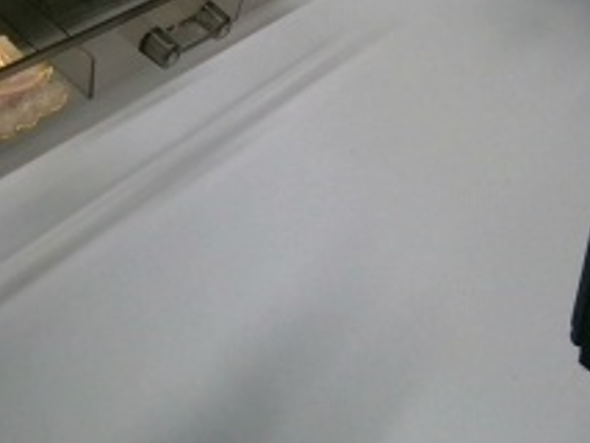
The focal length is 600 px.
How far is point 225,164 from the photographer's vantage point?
23.5 centimetres

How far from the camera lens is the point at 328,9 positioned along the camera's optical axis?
0.313 metres

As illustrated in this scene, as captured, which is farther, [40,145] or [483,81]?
[483,81]

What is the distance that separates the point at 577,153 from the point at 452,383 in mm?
146

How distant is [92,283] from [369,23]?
0.204 metres

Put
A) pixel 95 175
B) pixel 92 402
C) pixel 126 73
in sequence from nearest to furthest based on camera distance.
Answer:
pixel 92 402
pixel 126 73
pixel 95 175

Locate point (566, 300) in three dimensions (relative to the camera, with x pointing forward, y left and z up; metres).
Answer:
(0.242, -0.102, -0.029)

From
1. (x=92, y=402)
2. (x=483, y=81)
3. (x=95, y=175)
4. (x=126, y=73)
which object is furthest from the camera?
(x=483, y=81)

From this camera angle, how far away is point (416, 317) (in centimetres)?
21.9

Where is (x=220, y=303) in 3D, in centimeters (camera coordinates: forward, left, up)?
(20.1, 2.5, -2.7)

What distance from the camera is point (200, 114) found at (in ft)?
0.809

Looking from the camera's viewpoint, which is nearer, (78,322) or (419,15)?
(78,322)

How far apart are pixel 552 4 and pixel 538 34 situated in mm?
39

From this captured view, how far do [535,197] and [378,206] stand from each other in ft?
0.247

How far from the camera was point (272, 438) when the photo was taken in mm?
181

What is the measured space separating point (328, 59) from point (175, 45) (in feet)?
0.383

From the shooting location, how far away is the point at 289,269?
21.6 cm

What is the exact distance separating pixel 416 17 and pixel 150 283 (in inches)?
8.56

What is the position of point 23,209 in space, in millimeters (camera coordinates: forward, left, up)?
(200, 94, 4)

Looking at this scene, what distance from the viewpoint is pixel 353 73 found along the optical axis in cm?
28.8

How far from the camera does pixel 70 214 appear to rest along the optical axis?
203 mm

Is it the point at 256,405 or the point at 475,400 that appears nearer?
the point at 256,405

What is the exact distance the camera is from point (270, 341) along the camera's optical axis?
19.8 cm
